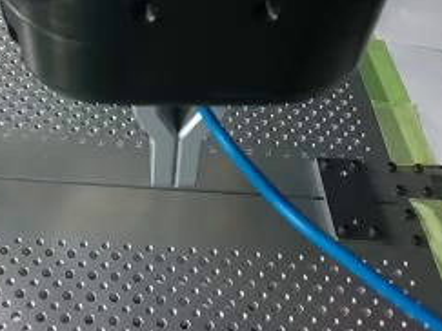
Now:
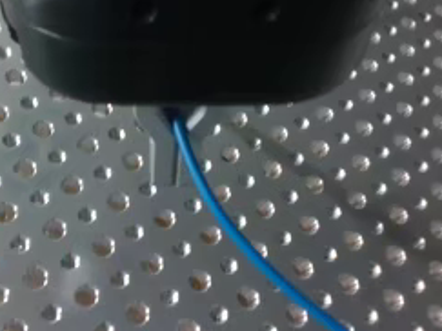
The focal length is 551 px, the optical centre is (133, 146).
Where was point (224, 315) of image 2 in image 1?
out of view
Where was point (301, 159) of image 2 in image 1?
out of view
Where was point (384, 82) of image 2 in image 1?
out of view
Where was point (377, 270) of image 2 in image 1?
out of view
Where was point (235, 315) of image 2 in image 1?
out of view
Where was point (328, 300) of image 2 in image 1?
out of view
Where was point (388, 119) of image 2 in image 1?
out of view
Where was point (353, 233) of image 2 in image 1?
out of view
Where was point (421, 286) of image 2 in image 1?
out of view
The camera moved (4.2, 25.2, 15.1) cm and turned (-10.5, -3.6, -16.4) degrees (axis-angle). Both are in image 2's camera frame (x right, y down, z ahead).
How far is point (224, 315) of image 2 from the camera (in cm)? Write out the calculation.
Match in image 1: out of view, so can't triangulate
Estimated depth ≈ 21.3 cm
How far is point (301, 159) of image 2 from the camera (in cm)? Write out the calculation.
Match in image 1: out of view, so can't triangulate
Estimated depth ≈ 25.3 cm
